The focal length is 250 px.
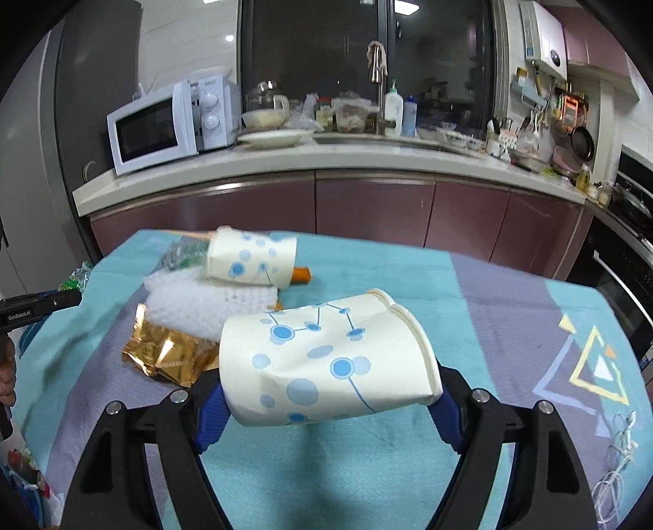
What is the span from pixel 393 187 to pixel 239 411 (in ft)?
2.132

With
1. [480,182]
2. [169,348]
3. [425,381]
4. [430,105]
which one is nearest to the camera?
[425,381]

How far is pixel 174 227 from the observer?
579mm

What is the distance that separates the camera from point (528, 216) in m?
0.752

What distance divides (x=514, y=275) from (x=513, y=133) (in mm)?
1323

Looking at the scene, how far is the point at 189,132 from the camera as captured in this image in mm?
549

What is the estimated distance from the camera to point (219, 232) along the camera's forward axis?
0.214 m

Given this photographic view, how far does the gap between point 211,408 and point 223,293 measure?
0.146 metres

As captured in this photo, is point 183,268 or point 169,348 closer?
point 169,348

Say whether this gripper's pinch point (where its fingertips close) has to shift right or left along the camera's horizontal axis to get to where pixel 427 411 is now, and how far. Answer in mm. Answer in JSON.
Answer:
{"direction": "right", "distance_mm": 77}

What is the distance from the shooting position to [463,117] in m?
1.138

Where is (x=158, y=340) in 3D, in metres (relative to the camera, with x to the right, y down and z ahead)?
(-0.162, 0.055, 0.196)

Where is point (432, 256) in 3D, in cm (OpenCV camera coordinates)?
(14.1, -3.6, 31.9)

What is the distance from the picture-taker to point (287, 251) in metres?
0.224

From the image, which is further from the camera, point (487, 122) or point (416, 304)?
point (487, 122)

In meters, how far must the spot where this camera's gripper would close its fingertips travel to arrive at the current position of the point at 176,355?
0.138

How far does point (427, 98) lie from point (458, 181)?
2.853 feet

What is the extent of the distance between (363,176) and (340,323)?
0.575 m

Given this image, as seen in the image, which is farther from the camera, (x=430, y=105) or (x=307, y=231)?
(x=430, y=105)

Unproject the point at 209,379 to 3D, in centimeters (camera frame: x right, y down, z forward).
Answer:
(-4.6, 3.8, 8.4)

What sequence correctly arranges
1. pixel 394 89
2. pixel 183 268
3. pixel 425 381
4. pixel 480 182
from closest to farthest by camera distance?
pixel 425 381, pixel 183 268, pixel 480 182, pixel 394 89

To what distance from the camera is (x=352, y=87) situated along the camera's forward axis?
94.4cm

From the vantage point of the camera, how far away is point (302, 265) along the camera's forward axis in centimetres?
31.4

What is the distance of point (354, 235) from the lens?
27.32 inches

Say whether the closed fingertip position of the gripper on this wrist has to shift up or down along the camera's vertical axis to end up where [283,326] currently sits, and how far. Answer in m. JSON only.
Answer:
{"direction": "up", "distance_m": 0.020}

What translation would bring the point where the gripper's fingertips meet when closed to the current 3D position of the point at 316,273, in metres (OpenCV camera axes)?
(-0.015, -0.048, 0.172)

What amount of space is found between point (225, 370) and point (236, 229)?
23.70 inches
